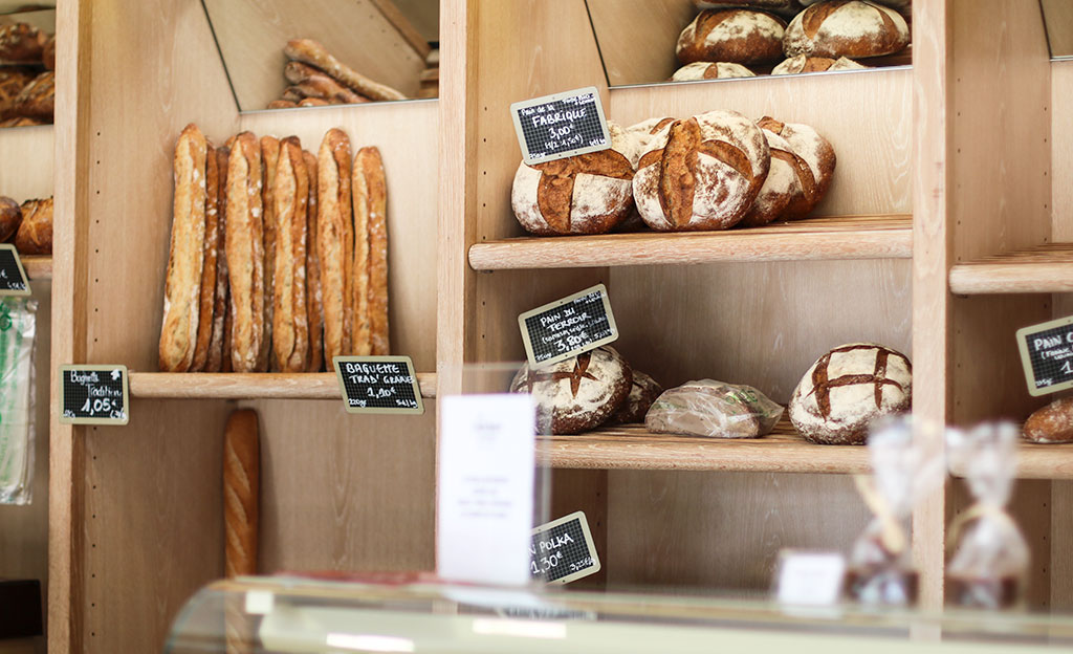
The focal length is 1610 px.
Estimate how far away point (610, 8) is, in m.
3.20
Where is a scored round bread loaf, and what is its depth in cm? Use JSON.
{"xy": [701, 173], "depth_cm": 278.8}
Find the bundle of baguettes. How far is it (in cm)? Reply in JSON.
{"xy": [274, 255], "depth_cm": 334.7}
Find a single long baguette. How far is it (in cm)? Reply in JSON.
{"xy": [183, 254], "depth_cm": 326.4}
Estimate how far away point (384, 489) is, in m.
3.50
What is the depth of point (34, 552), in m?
3.72
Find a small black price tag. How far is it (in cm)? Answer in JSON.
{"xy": [561, 126], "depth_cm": 287.8}
